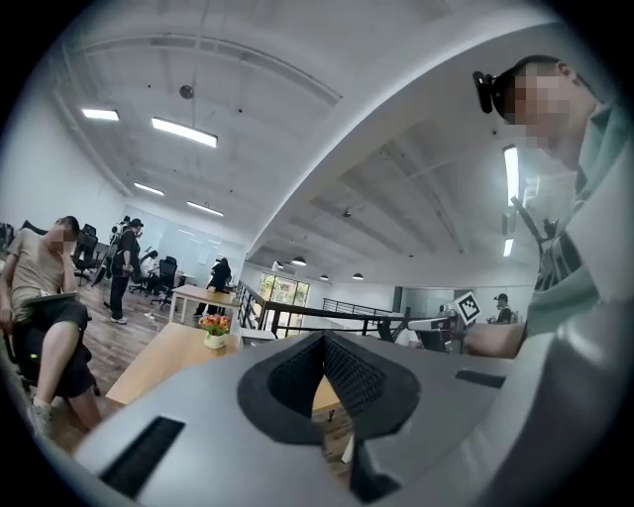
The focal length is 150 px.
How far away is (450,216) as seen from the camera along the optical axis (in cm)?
292.6

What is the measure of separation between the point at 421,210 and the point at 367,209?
147.7 cm

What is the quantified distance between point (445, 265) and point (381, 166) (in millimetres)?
4865

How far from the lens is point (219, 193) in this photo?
174.89 inches

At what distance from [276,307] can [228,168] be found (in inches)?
154.57

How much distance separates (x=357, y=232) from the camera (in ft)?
17.863

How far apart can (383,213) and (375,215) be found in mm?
532

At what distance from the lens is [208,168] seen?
3262 mm

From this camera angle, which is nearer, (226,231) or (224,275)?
(224,275)

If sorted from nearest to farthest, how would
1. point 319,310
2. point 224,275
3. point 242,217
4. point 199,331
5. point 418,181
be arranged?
point 199,331 < point 319,310 < point 418,181 < point 224,275 < point 242,217

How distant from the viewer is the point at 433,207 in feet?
8.922

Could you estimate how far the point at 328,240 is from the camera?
6278mm

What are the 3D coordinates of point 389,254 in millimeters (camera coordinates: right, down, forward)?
(3337, -117, 6754)

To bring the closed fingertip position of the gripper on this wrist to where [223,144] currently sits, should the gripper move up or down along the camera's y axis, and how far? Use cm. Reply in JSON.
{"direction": "up", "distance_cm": 253.2}

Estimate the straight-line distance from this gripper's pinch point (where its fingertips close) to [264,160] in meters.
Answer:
3.818

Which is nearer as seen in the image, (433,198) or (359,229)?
(433,198)

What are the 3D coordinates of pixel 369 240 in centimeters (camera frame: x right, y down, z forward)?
(196.7, -69.4, 579.8)

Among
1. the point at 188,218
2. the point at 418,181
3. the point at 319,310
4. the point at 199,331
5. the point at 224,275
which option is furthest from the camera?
the point at 188,218

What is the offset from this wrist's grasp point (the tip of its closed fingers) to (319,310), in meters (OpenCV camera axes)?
(-0.013, 0.599, 1.662)

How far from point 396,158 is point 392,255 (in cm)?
537.3

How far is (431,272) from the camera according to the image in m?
5.249

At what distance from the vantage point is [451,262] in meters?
4.656

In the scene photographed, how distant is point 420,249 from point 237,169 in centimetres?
698.3

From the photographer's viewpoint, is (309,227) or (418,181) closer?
(418,181)

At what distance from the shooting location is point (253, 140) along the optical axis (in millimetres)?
2378

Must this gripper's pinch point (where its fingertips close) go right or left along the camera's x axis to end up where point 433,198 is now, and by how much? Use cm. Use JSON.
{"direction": "right", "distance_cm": 230.0}

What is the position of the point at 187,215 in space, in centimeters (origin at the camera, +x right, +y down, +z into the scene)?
(-487.5, -155.7, 434.7)
